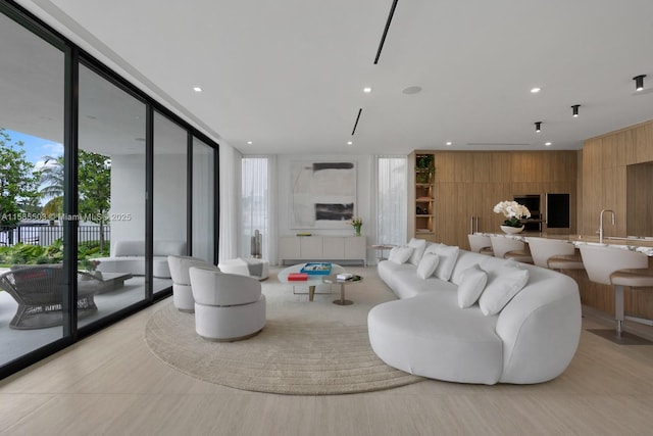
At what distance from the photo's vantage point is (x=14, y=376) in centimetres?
221

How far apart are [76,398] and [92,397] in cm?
10

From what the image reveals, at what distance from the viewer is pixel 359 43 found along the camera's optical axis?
107 inches

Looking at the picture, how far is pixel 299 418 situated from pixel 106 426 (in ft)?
3.64

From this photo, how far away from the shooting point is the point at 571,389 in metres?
2.05

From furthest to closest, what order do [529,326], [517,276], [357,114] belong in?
[357,114], [517,276], [529,326]

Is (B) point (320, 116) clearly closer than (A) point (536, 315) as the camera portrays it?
No

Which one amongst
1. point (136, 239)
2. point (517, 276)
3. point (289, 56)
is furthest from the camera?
point (136, 239)

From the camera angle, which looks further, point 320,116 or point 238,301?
point 320,116

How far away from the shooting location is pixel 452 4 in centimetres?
224

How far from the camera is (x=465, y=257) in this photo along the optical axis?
3711 millimetres

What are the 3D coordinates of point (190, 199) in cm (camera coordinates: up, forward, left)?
(32, 505, 235)

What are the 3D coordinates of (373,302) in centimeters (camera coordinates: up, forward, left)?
(-118, 409, -66)

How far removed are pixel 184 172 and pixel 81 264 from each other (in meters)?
2.36

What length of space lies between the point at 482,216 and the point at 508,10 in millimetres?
5214

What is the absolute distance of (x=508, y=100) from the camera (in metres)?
4.05

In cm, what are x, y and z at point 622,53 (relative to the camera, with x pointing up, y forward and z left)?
(160, 286, -289)

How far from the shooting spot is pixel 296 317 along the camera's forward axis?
11.5 ft

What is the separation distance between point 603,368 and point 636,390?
313 mm

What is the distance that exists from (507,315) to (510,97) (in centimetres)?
318

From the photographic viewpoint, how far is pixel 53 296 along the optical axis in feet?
8.69

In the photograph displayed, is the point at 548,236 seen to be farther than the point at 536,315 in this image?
Yes

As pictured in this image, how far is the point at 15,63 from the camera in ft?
7.56
